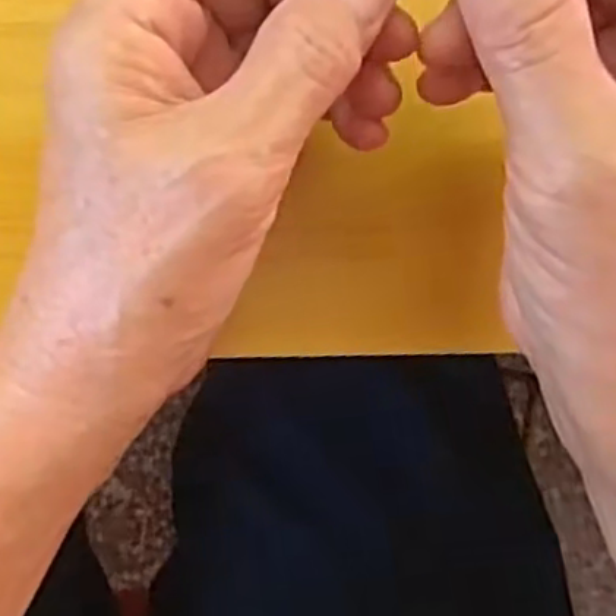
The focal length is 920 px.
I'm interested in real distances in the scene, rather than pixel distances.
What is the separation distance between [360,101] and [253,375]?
0.214 metres

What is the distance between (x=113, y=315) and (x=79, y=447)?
0.115 feet

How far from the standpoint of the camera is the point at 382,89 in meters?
0.232

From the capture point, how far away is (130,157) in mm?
193

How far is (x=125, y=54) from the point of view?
0.196 m

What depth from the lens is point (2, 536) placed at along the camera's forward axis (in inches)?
8.34

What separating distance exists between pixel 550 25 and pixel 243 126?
68 mm

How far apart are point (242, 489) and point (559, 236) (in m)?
0.250

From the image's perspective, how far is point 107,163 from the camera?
0.195m

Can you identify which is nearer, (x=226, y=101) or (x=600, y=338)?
(x=226, y=101)

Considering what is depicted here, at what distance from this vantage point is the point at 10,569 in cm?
22.1

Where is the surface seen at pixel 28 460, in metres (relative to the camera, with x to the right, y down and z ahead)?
(-0.063, 0.034, 0.205)

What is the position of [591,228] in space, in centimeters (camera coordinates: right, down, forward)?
(5.8, -1.7, 20.3)

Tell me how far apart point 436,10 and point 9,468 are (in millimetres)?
147

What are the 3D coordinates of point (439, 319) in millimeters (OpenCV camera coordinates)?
(37, 3, 280)

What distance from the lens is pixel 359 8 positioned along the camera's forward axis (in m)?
0.208

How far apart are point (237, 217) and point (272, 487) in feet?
0.831

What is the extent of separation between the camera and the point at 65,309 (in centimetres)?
20.1

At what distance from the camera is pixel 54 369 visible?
20.1 cm
